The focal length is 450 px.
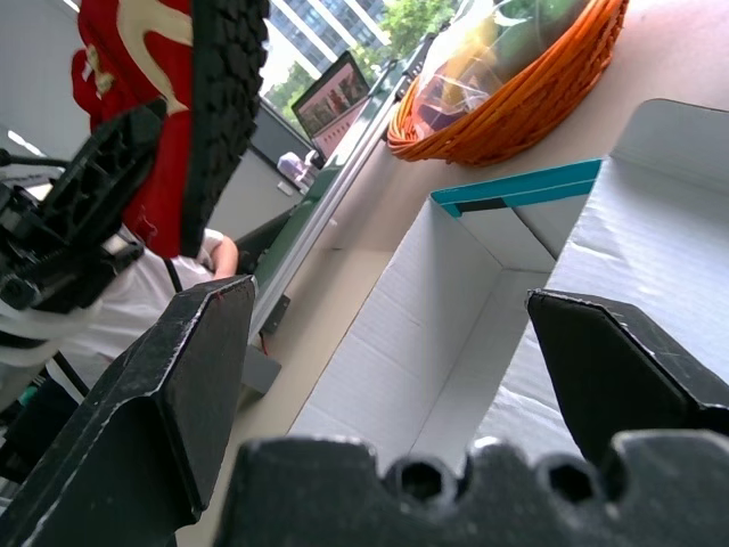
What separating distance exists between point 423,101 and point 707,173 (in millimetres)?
313

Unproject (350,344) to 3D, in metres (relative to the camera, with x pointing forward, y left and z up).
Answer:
(0.281, 0.005, -0.045)

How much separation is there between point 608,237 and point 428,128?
0.310 metres

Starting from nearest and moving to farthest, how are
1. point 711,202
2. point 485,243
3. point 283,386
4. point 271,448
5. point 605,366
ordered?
point 271,448 < point 605,366 < point 711,202 < point 485,243 < point 283,386

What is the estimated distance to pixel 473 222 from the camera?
0.306m

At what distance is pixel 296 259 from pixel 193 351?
49.2 cm

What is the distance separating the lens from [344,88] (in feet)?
2.913

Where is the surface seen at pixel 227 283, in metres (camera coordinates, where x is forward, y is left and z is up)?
(0.092, 0.027, -0.002)

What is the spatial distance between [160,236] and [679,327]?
20.6 cm

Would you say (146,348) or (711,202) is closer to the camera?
(146,348)

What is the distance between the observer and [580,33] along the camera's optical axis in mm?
326

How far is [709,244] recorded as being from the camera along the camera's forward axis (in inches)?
6.68

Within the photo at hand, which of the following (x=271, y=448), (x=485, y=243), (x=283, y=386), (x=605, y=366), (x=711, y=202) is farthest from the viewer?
(x=283, y=386)

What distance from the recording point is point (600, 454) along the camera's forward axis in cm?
7.6

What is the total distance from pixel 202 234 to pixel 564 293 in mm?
159

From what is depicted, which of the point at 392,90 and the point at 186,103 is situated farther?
the point at 392,90

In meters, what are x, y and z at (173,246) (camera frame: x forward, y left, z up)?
(0.201, 0.083, 0.011)

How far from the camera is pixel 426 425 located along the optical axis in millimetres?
305

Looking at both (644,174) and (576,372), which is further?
(644,174)

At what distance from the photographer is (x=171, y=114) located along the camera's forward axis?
0.585 feet

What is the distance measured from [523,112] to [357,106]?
23.30 inches

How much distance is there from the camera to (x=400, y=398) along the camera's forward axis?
29.6cm

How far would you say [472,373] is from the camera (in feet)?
1.009
